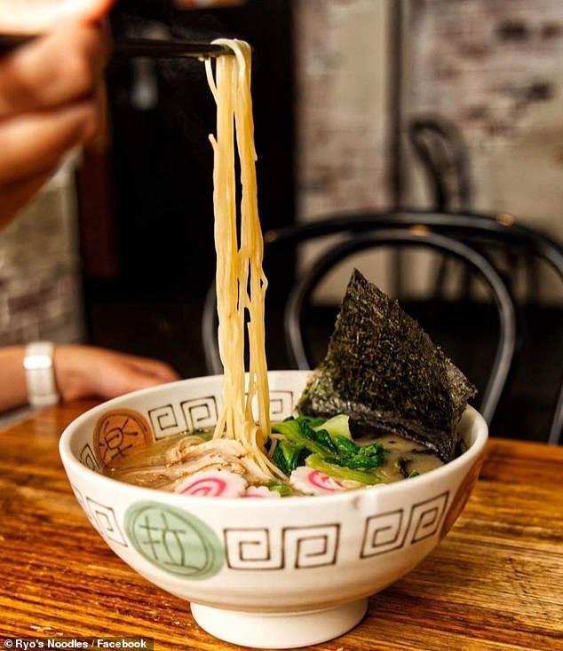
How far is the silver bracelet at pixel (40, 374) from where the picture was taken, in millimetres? 1002 millimetres
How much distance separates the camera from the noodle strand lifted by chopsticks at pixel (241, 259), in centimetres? 69.9 centimetres
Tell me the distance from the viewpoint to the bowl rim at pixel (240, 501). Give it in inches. 22.2 inches
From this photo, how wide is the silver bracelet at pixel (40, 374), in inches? 0.9 inches
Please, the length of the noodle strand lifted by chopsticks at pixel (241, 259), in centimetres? 24.4 centimetres
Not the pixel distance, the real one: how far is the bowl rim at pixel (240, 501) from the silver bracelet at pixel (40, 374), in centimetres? 47.3 centimetres
